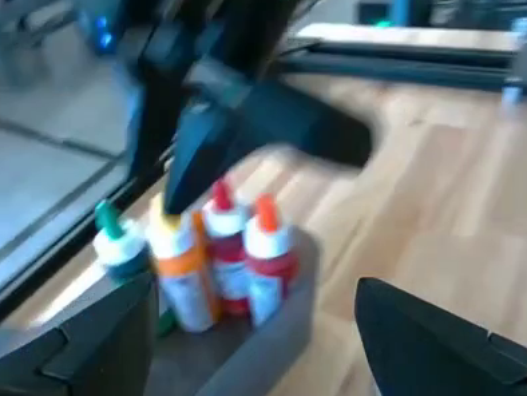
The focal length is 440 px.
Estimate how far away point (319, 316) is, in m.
0.33
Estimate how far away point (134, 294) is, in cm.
9.1
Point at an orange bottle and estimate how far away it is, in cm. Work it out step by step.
Pixel: (174, 237)
Endpoints: (155, 270), (206, 256)
Size in the image = sqrt((206 - 155)**2 + (270 - 256)**2) = 53 px
Real size ~ 3.4 cm
Depth = focal length * real size / size in the image = 440 * 3.4 / 53 = 28.2 cm
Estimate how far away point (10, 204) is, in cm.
213.5
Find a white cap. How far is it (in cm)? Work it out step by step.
Pixel: (118, 250)
Endpoints: (98, 253), (141, 233)
Size in the image = sqrt((141 - 98)**2 + (253 - 233)**2) = 47 px
Real size ~ 3.2 cm
Depth = focal length * real size / size in the image = 440 * 3.2 / 47 = 30.0 cm
